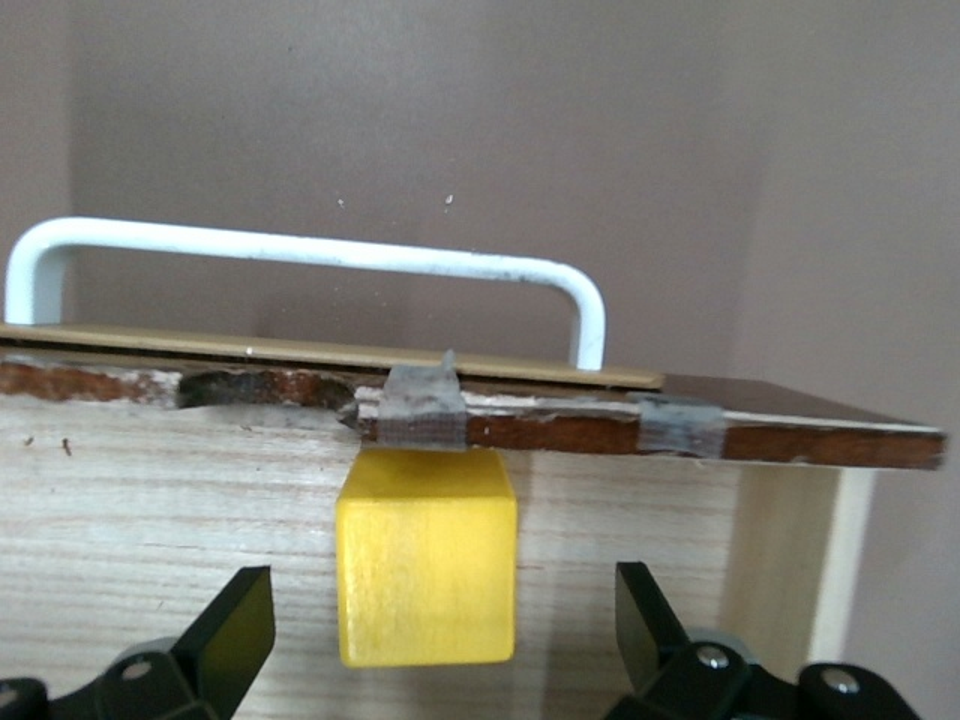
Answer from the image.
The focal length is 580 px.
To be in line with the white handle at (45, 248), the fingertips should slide 0.106 meters left.
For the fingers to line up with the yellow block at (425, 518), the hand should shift 0.004 meters left.
